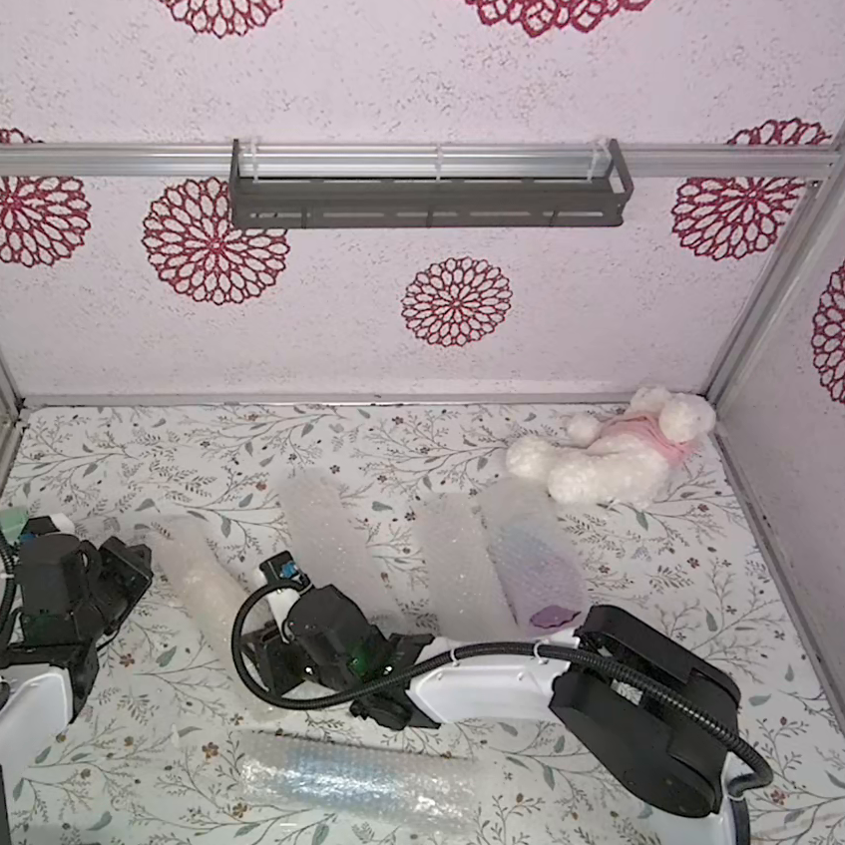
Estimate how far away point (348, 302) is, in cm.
114.5
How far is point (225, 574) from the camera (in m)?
0.975
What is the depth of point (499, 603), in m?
0.918
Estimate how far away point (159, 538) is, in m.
1.005
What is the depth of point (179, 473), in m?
1.139
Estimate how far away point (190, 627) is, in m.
0.958
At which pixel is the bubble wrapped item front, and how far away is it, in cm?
(441, 789), 80.3 cm
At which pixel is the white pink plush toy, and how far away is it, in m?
(613, 462), 1.010 m
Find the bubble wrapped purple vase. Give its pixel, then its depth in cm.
(538, 564), 93.0 cm
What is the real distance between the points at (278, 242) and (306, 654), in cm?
61.2
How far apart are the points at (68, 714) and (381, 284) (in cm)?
75.3
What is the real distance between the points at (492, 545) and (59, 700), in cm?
60.3
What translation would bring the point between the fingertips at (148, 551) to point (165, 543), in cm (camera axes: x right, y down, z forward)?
0.0, -0.1, 9.4
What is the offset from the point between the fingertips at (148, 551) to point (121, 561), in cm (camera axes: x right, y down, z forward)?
-0.1, -0.1, -11.2
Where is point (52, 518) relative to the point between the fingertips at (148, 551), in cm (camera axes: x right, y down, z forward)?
-8.9, -4.5, -7.5
